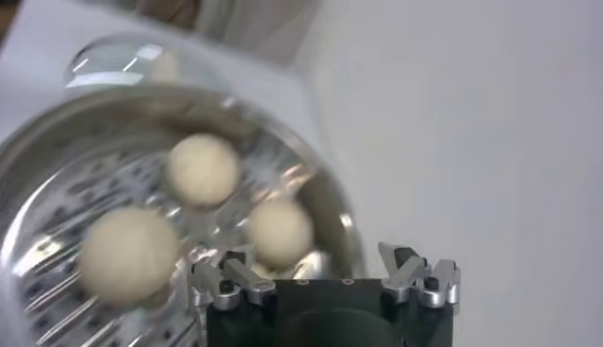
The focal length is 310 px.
**Question:** Could you tell me how far apart the surface at (443,40) and the shiny round steel steamer near (57,152) really are? Round it. Spell it out.
**Answer:** Fifty-four centimetres.

**Question:** Checking: how far is the shiny round steel steamer near (57,152) from my camera right now? Round it. Spell it out.
**Answer:** Twenty-six centimetres.

**Question:** Find the depth of the surface at (353,175). Round it. Spell it out.
**Answer:** Sixty-seven centimetres.

**Question:** If I'm looking through this camera, how far away is the surface at (487,188)? Round it. Spell it out.
**Answer:** Forty-two centimetres.

**Question:** Which one's nearer, the surface at (399,189) or the surface at (128,98)?
**Answer:** The surface at (128,98).

**Question:** Camera-wise, the surface at (443,40) or the surface at (203,143), which is closer?
**Answer:** The surface at (203,143).

**Question:** Depth to the surface at (489,115), please. Round it. Spell it out.
**Answer:** Forty-three centimetres.

